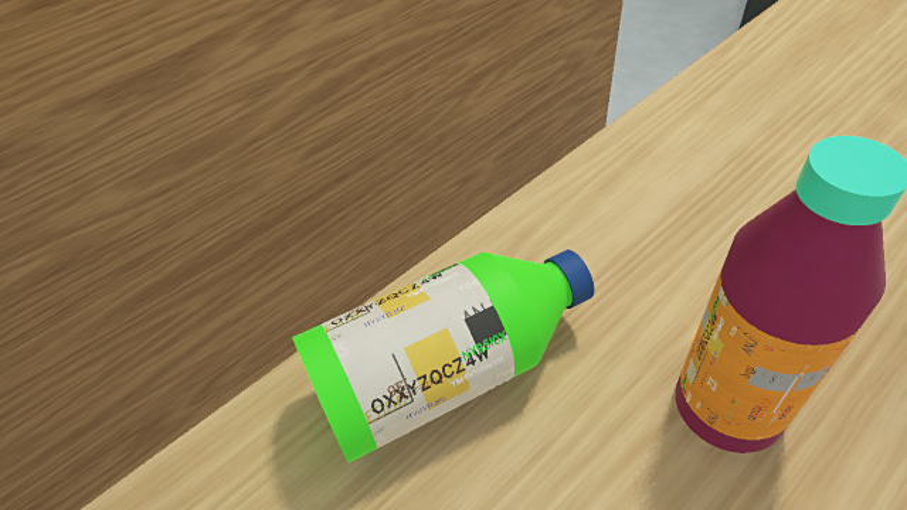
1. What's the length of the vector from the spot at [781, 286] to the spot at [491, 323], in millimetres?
~124 mm
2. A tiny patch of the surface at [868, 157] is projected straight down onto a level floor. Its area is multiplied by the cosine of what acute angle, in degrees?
~0 degrees
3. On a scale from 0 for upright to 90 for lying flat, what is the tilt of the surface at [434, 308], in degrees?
~85 degrees
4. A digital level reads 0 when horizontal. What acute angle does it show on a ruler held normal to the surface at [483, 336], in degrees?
~46 degrees
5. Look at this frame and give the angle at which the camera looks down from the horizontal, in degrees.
~48 degrees
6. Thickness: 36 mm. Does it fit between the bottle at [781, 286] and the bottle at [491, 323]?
Yes
